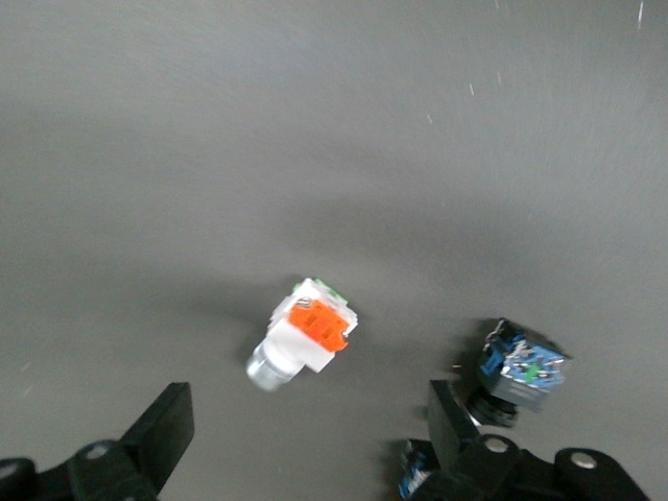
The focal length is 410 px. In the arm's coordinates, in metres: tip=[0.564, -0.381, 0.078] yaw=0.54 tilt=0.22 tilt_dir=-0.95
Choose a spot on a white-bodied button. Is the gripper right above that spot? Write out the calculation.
White-bodied button: at (304, 336)
Where the gripper would land: (316, 338)
Gap right in the picture ≈ -0.006 m
Gap up in the picture ≈ 0.001 m
Picture right, in the arm's axes = (cos(yaw), sin(yaw)) = (cos(0.54), sin(0.54)) = (0.858, 0.514)
Picture up, in the arm's axes = (-sin(yaw), cos(yaw)) = (-0.514, 0.858)
Move = gap right × picture right + gap up × picture up = -0.006 × (0.858, 0.514) + 0.001 × (-0.514, 0.858) = (-0.006, -0.002) m
New position = tip + move = (0.564, -0.381) + (-0.006, -0.002) = (0.558, -0.383) m
Distance to move = √((-0.006)² + (-0.002)²) = 0.006 m
Lined up (within 0.02 m)? 0.006 < 0.02, so yes
